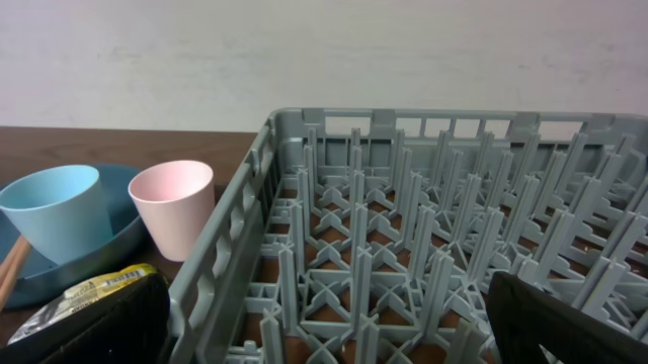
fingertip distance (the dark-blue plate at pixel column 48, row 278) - 27.8cm
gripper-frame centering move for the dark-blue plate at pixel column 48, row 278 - left 22.0cm, then down 10.9cm
